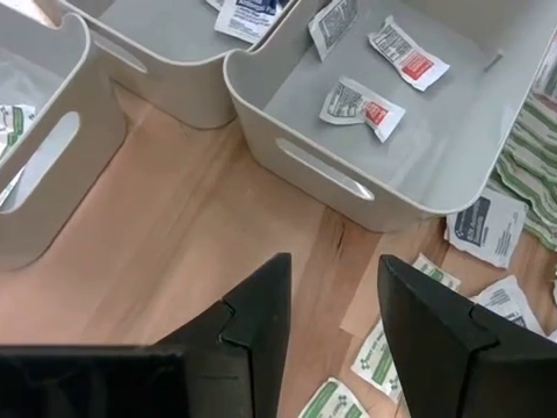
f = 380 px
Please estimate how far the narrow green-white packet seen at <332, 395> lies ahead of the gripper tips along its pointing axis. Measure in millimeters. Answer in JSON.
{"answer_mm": 70}
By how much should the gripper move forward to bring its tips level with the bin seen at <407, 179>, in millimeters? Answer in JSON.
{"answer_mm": 153}
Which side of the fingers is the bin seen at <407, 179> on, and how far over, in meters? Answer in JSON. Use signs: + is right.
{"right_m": 0.061}
